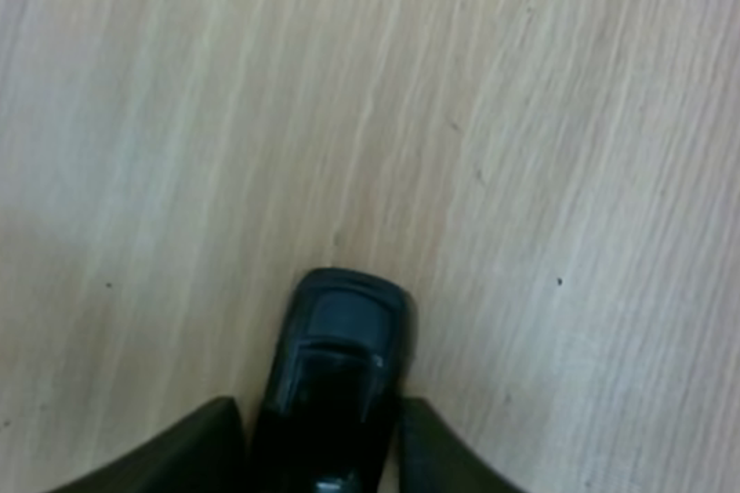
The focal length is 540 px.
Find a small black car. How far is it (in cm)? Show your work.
Position in the image: (332, 380)
Endpoints: (260, 408), (388, 443)
Size in pixels = √((388 - 260)² + (443 - 408)²) = 133 px
Real size ≈ 2.7 cm
Depth = focal length · real size / size in pixels = 540 · 2.7 / 133 = 11.0 cm
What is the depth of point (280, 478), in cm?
10.5
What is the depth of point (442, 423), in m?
0.103
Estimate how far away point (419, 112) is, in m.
0.125
